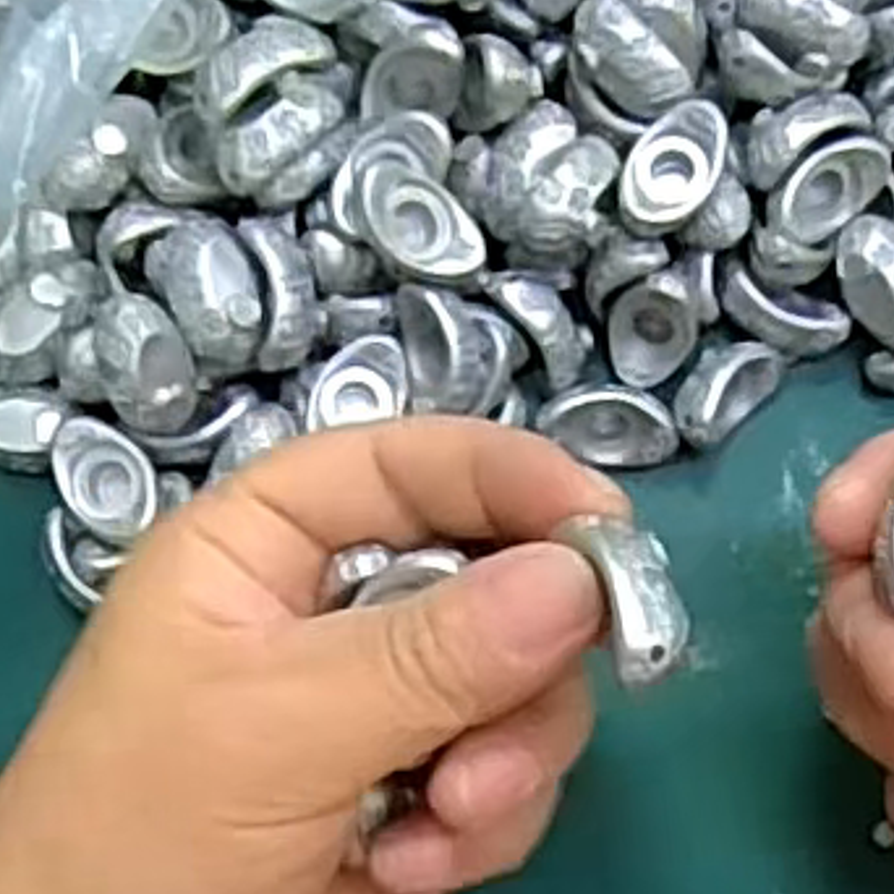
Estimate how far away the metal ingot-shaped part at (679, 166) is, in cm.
28.4
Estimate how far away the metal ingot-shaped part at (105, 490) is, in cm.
28.2
